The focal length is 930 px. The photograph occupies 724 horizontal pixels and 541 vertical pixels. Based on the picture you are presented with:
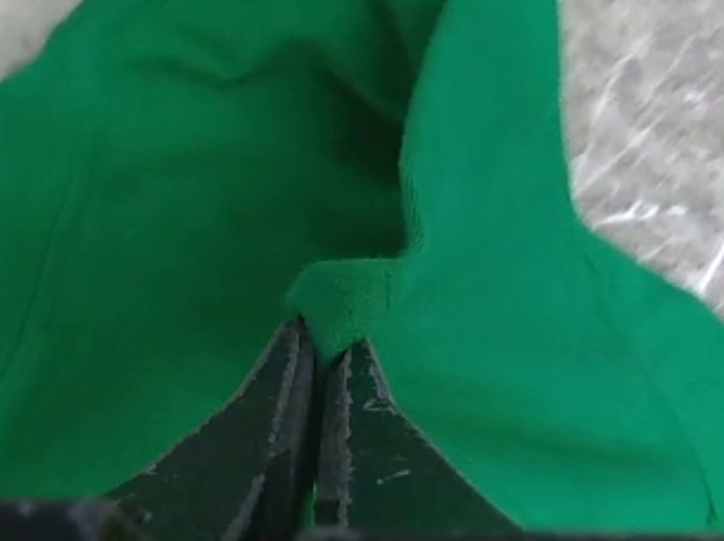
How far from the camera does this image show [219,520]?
7.4cm

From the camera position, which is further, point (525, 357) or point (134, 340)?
point (525, 357)

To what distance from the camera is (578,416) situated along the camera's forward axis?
34.9cm

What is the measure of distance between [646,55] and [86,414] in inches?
9.09

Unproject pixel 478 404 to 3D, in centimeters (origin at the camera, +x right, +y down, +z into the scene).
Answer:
(4.0, 4.6, 32.4)

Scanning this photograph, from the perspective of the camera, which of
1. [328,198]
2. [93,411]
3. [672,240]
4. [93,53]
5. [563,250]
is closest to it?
[93,53]

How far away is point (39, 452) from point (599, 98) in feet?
0.725

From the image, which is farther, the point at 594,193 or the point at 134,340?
the point at 594,193

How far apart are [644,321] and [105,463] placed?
0.689ft

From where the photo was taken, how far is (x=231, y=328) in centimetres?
27.5

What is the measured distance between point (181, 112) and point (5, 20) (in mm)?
51

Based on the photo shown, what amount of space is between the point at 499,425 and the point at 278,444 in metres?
0.245

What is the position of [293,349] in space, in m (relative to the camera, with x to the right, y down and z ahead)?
(-0.009, 0.011, 0.129)

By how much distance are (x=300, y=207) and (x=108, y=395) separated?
0.078m

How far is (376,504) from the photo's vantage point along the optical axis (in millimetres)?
80

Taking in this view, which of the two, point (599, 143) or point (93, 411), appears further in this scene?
point (599, 143)

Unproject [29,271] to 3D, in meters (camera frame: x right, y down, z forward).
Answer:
(-0.089, 0.000, 0.250)

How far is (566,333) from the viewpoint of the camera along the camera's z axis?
34.0 cm

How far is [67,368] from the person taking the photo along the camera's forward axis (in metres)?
0.261

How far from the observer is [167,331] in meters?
0.269

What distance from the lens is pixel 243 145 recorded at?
0.270 metres

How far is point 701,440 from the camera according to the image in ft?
1.281

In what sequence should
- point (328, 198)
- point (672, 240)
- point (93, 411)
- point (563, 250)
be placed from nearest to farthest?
point (93, 411), point (328, 198), point (563, 250), point (672, 240)
